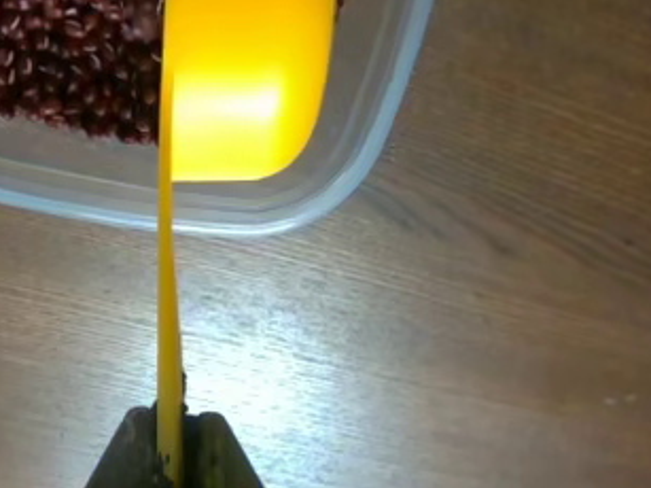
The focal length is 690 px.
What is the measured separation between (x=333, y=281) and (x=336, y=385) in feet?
0.186

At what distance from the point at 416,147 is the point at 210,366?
0.131m

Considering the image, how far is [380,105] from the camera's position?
0.245 metres

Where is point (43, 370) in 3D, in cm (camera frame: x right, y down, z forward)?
(-12.3, 5.6, 28.8)

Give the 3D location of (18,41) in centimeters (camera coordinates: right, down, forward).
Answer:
(-9.3, -6.1, 19.3)

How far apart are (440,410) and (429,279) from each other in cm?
7.7

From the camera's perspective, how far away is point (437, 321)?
0.339 meters

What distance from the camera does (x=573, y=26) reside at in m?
0.292

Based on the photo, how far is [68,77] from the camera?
0.208 m

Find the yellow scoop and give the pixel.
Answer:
(251, 24)

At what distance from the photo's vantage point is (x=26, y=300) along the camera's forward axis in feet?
0.889

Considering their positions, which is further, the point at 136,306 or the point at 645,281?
the point at 645,281

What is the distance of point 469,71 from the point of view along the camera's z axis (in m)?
0.287

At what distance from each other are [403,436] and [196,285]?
14.1 centimetres

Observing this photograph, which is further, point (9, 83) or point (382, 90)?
point (382, 90)

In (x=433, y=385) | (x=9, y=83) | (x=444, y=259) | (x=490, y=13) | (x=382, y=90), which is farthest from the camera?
(x=433, y=385)

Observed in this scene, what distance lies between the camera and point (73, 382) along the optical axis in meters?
0.295

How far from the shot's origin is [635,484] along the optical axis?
0.432m
